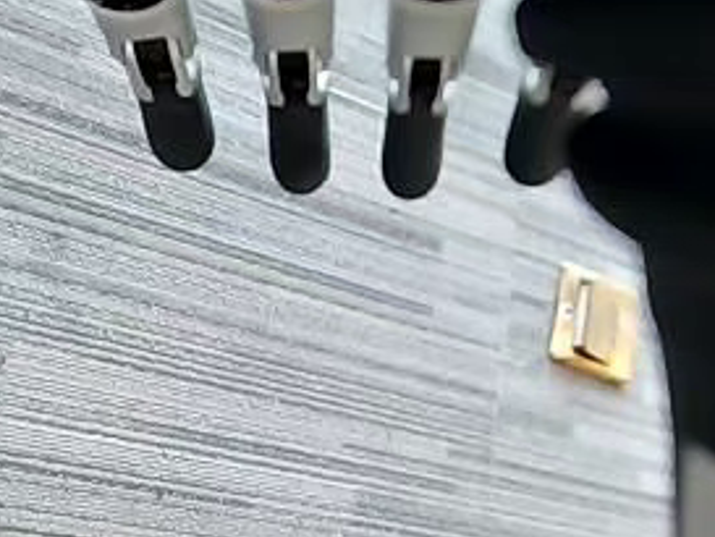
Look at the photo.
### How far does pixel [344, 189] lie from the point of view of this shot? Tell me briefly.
The estimated depth of pixel [344, 189] from the camera is 75.8 centimetres.

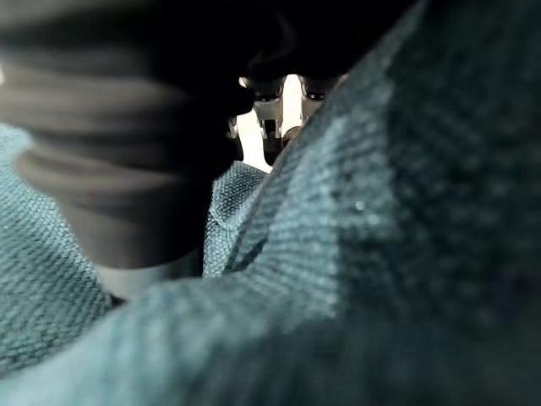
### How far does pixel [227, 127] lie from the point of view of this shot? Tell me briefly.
The estimated depth of pixel [227, 127] from the camera is 6.8 centimetres.

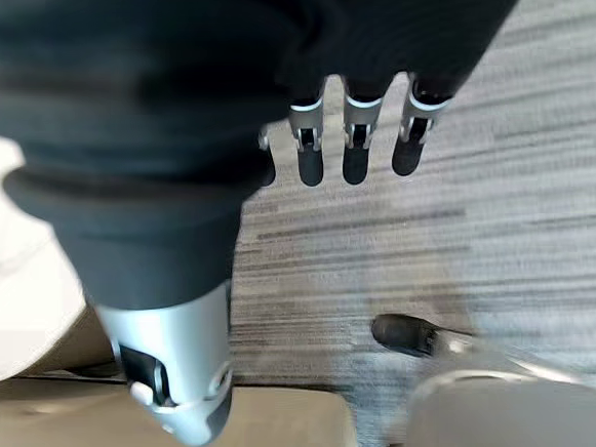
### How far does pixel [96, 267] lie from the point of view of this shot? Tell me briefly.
The estimated depth of pixel [96, 267] from the camera is 6.1 centimetres.

